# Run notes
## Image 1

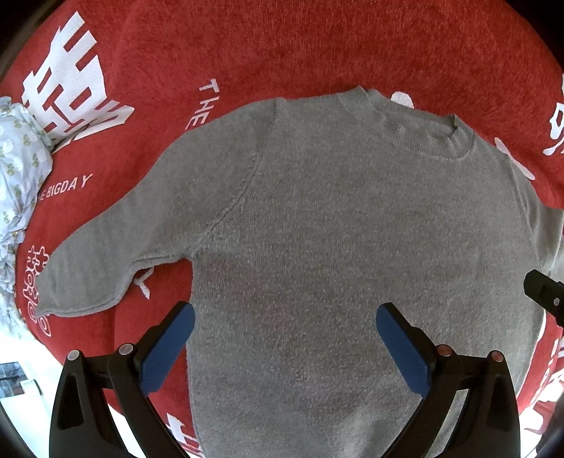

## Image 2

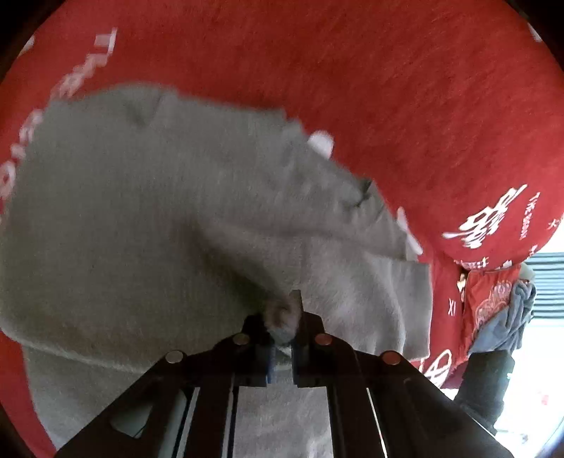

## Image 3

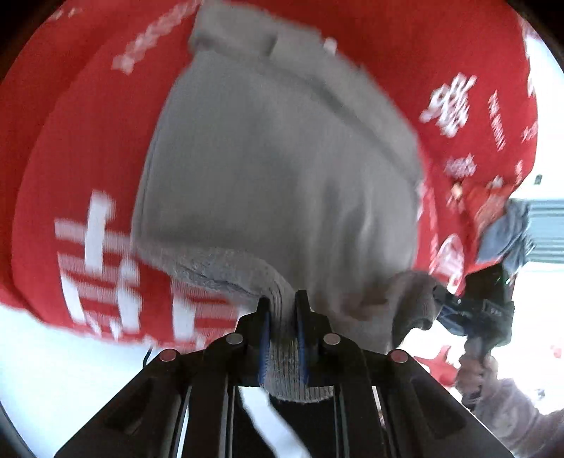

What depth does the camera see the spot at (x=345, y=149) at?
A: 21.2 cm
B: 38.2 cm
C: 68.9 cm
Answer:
A
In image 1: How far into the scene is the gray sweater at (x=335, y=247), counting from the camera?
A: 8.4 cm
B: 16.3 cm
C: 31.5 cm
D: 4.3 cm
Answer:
B
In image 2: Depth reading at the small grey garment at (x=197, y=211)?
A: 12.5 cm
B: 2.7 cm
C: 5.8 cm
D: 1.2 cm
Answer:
A
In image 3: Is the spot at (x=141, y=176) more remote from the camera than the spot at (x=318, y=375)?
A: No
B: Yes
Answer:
B
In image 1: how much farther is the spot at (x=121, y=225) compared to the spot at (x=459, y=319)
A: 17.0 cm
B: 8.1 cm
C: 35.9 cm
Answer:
B
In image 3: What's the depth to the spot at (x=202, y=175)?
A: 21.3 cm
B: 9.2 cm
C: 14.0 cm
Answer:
C
